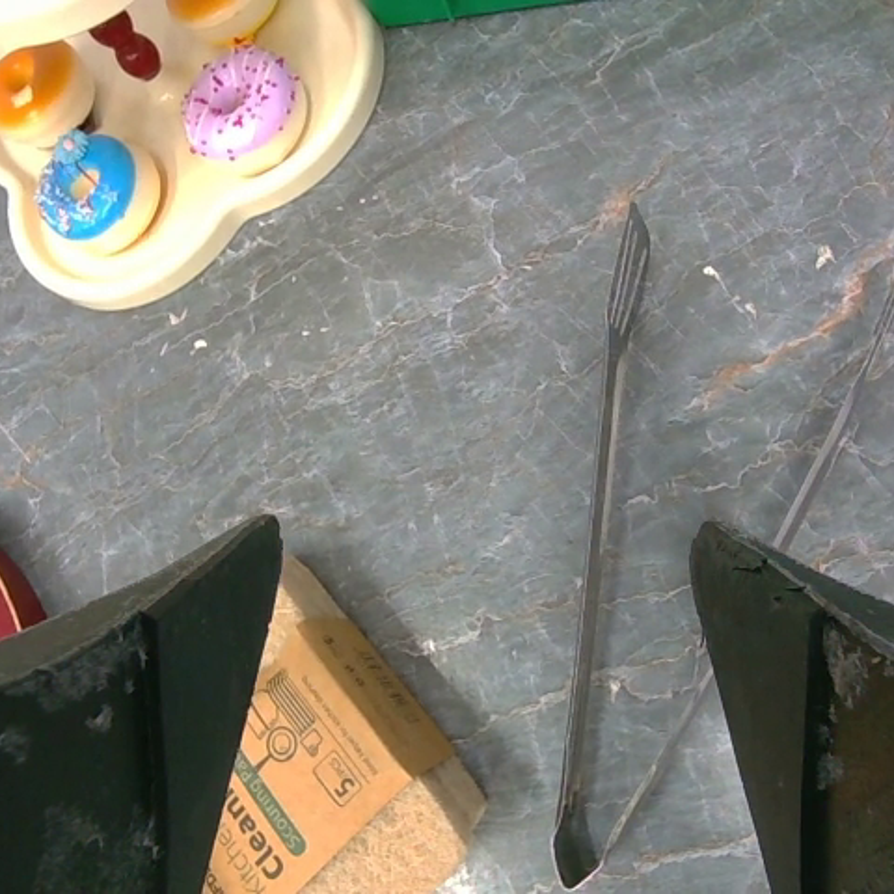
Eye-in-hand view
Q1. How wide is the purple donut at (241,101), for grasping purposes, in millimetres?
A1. About 64mm, judging by the image.

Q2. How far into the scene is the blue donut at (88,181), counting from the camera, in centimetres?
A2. The blue donut at (88,181) sits about 39.8cm away.

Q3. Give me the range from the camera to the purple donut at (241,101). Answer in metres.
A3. It's about 0.386m away.

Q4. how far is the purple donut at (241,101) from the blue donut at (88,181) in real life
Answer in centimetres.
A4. approx 9.7cm

